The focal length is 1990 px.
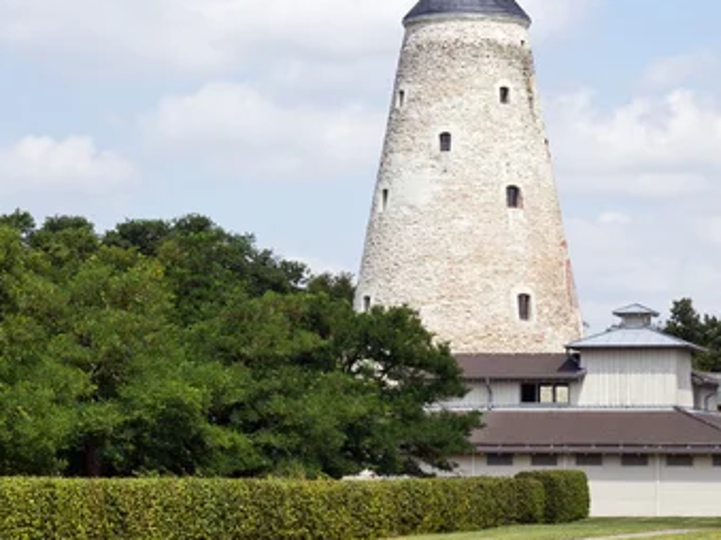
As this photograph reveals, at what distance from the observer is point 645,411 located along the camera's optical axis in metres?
70.7

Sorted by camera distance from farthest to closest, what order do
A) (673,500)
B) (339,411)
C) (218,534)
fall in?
(673,500)
(339,411)
(218,534)

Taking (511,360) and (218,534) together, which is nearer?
(218,534)

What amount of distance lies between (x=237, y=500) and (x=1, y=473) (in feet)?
17.4

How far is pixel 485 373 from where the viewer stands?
72.9m

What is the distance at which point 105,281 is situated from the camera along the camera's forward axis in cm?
4967

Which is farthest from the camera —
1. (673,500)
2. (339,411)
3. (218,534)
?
(673,500)

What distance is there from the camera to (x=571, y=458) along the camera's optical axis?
67.8m

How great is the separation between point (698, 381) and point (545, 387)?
581 cm

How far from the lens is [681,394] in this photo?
235ft

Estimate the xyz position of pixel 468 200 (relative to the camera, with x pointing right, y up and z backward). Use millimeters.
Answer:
(4123, 2632, -75888)

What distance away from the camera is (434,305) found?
75551 mm

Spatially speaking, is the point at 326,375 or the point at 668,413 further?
the point at 668,413

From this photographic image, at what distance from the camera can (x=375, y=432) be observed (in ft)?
181

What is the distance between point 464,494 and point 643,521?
11.5 m

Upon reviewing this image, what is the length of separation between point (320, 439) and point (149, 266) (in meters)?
6.89

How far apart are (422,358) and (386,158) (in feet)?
65.2

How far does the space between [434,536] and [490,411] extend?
27.9 m

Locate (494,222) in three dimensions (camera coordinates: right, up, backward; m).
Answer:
(5.08, 1.82, -75.82)

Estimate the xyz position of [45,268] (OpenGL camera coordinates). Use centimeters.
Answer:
(-865, 3, -5439)

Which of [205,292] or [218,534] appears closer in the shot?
[218,534]

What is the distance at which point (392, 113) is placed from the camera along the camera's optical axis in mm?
78000

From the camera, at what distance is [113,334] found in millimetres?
46565
